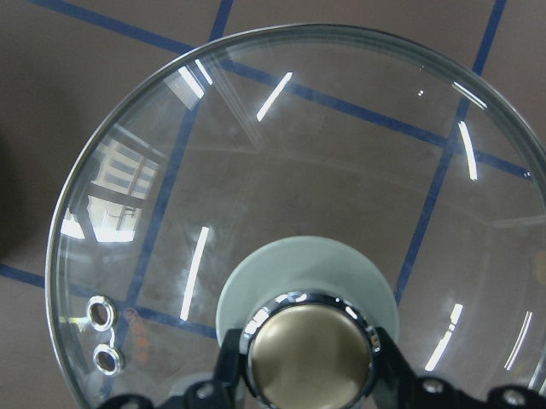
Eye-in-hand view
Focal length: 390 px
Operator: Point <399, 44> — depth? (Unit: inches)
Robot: Maybe 6.7 inches.
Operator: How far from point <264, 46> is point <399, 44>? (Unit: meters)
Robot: The distance is about 0.060 meters.
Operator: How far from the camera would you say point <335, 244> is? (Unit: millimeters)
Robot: Approximately 154 millimeters.
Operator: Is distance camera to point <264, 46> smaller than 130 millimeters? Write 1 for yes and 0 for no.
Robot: 0
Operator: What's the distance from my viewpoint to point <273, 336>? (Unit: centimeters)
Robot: The depth is 13.2 centimeters.
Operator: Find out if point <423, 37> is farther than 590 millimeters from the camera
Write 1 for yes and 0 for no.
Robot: 0
